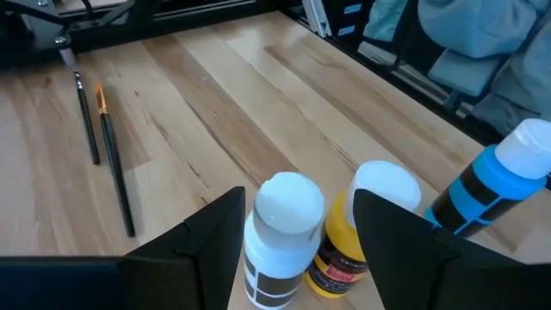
Nudging the blue bottle at pixel (486, 186) so it sits further from the image's vertical centre line means moving it which way, right or left?
Answer:
right
From the viewpoint of someone facing the lens, which side is the white-and-brown label at pixel (275, 285) on when compared to the blue bottle at pixel (486, 186), right or left?
Answer:
right
Which is nearer to bumping into the bottom border of the picture: the blue bottle at pixel (486, 186) or the white-and-brown label at pixel (275, 285)?
Answer:
the white-and-brown label
